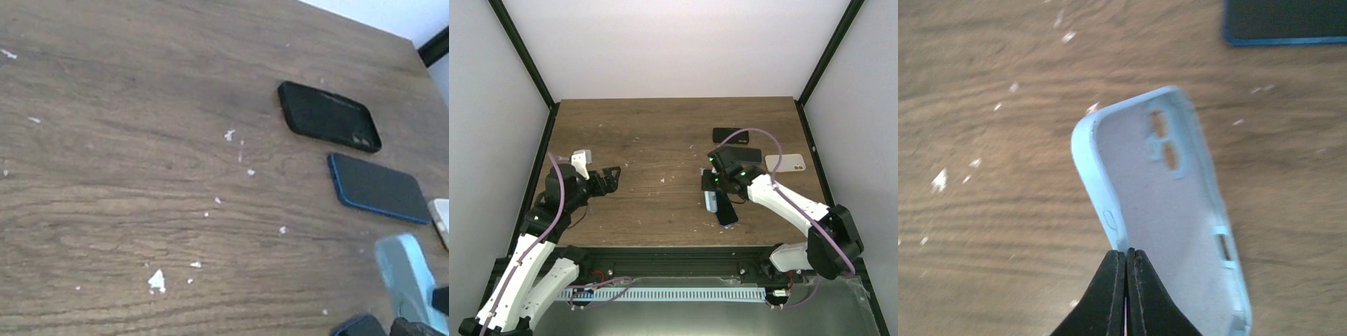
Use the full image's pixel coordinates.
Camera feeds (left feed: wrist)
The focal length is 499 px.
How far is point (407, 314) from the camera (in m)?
0.389
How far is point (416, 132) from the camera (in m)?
0.727
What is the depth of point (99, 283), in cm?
37.1
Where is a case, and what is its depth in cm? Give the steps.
Position in the image: (409, 278)
Opposite edges: (391, 295), (434, 280)
Size in the image = sqrt((434 - 391)^2 + (295 - 280)^2) = 46 px
Actual size ≈ 3.4 cm
Depth = focal length * actual size / size in the image = 499 * 3.4 / 46 = 36.9 cm
